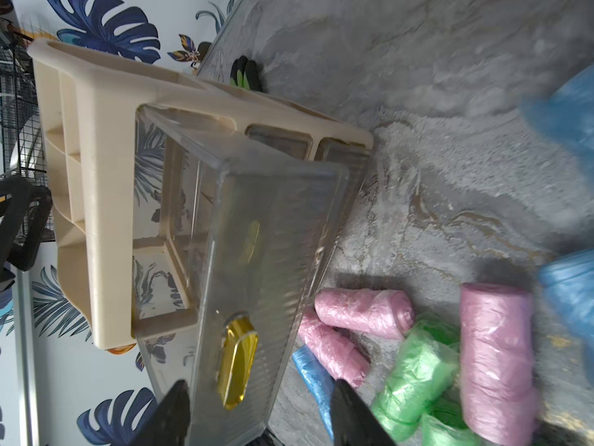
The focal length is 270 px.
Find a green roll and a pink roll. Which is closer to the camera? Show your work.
Green roll: pixel (449, 441), depth: about 20.9 cm
Pink roll: pixel (370, 312), depth: about 25.8 cm
Compare the depths: 20.9 < 25.8
Closer: green roll
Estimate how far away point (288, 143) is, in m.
0.219
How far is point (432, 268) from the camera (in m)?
0.242
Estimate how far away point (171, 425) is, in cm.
7.7
